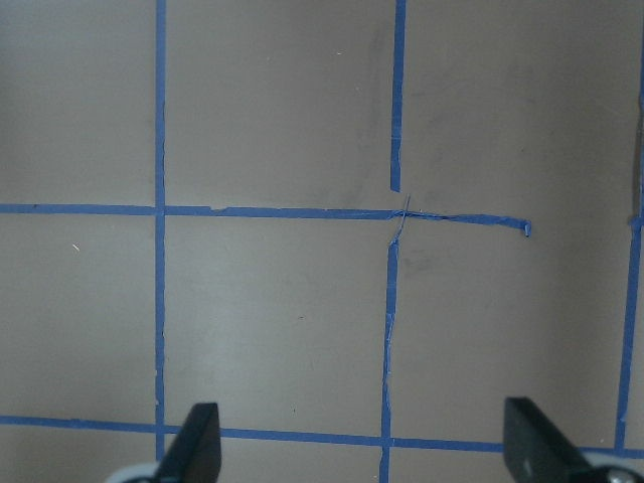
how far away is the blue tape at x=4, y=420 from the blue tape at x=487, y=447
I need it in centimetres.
53.3
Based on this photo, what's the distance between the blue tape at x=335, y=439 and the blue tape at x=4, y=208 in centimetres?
43.5
